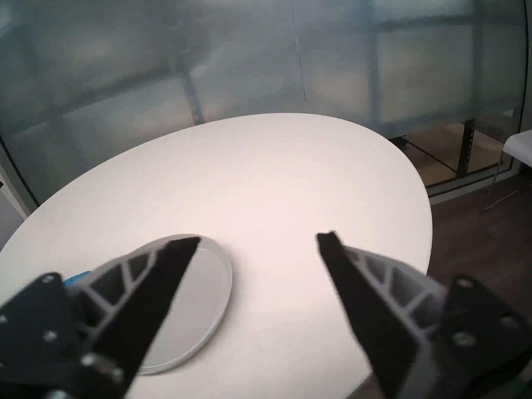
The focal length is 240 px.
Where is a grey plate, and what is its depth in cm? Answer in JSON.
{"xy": [202, 297], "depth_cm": 26.9}
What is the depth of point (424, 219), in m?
0.291
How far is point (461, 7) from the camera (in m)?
0.831
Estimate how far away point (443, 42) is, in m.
0.907
